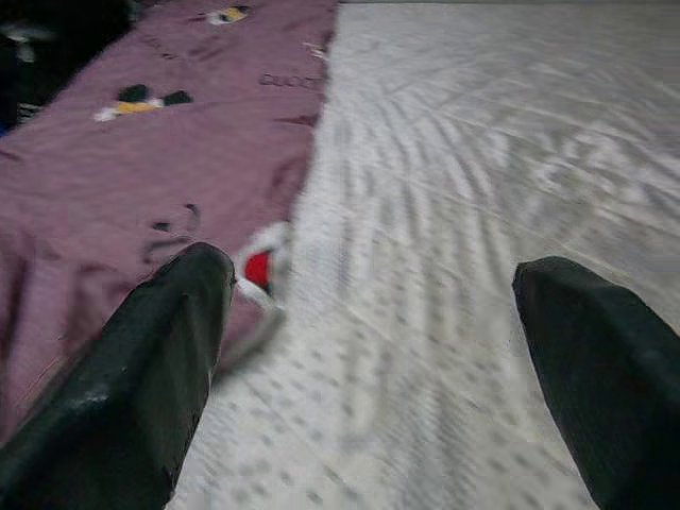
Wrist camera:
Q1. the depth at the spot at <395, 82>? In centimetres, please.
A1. 74.9 cm.

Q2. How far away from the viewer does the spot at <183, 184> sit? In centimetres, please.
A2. 47.2 cm.

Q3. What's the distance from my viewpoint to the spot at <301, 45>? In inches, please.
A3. 32.0 in.

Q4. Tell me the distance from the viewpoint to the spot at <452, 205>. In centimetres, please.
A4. 47.2 cm.

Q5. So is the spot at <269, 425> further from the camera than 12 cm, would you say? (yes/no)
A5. Yes.

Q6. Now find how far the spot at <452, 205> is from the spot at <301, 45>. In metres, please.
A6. 0.519 m.

